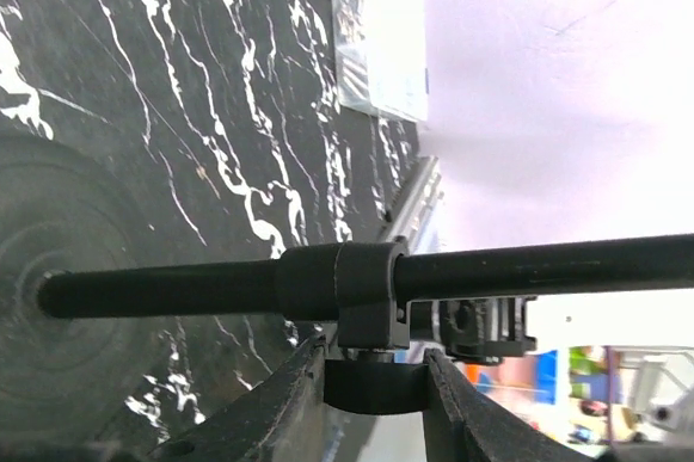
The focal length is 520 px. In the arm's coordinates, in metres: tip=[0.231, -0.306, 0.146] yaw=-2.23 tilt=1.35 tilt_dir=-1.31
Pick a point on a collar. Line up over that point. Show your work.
Collar: at (344, 290)
Going straight down, the gripper lands at: (80, 339)
Offset right in the image ≈ -0.023 m, ignoring height (the point only appears right of the landing spot because of the viewpoint)
Offset up in the image ≈ 0.018 m
Image right, in the arm's axes = (cos(yaw), sin(yaw)) = (cos(-2.23), sin(-2.23)) = (-0.612, -0.790)
Image up, in the arm's axes = (-sin(yaw), cos(yaw)) = (0.790, -0.612)
Move = offset right * image right + offset up * image up = -0.023 * (-0.612, -0.790) + 0.018 * (0.790, -0.612) = (0.028, 0.007) m
Target = tip + move = (0.231, -0.306) + (0.028, 0.007) = (0.259, -0.299) m
Length of the move = sqrt(0.028^2 + 0.007^2) = 0.029 m
Already lined up (within 0.02 m)? 0.029 >= 0.02, so no
